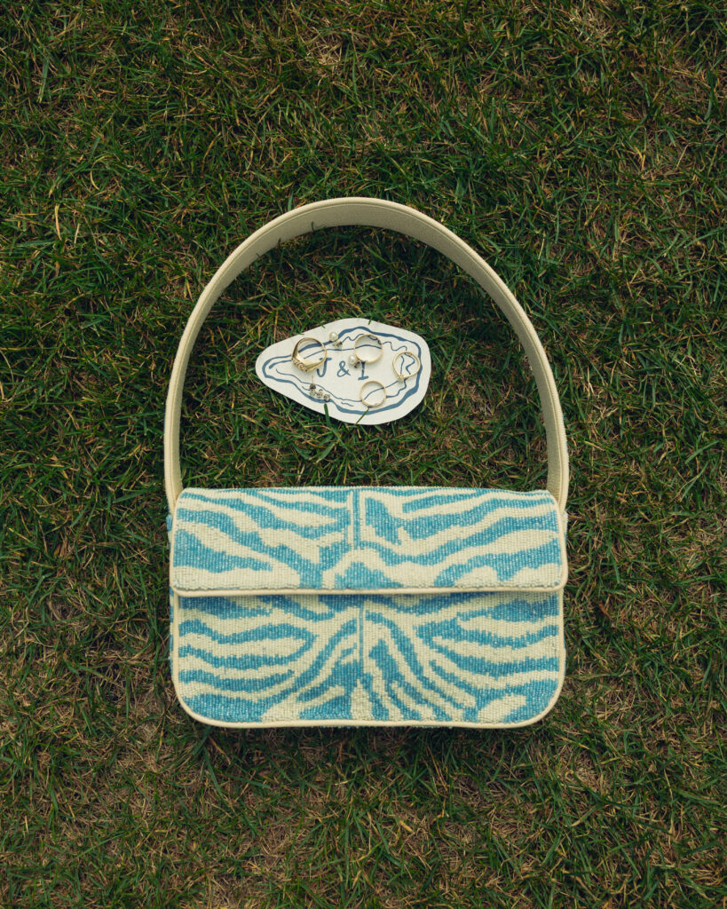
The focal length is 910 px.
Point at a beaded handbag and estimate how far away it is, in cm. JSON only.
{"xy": [368, 565], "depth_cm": 56.6}
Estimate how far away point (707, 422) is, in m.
0.665
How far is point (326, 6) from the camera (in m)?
0.666
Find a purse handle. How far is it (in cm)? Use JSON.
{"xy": [402, 226], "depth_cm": 64.1}
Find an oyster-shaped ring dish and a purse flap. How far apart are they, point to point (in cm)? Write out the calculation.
Oyster-shaped ring dish: pixel (351, 370), depth: about 65.0 cm
Purse flap: pixel (367, 541), depth: about 57.1 cm
Gap across the image: about 11.4 cm
Depth gap = 65.0 - 57.1 = 7.9 cm
Distance = sqrt(gap across the image^2 + depth gap^2) = sqrt(11.4^2 + 7.9^2) = 13.9 cm
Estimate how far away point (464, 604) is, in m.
0.576
